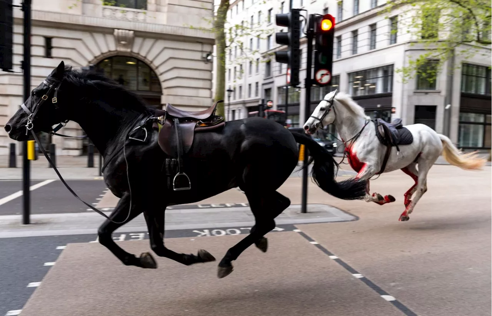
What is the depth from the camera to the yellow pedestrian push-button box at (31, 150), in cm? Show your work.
Edge pixels: (31, 140), (31, 160)
Real span parallel to the image plane ≈ 35.1 cm
Span in the image = 160 - 140 = 20 px
Focal length ≈ 370 px
Distance from the camera = focal length · real span / span in the image = 370 · 35.1 / 20 = 649.4 cm
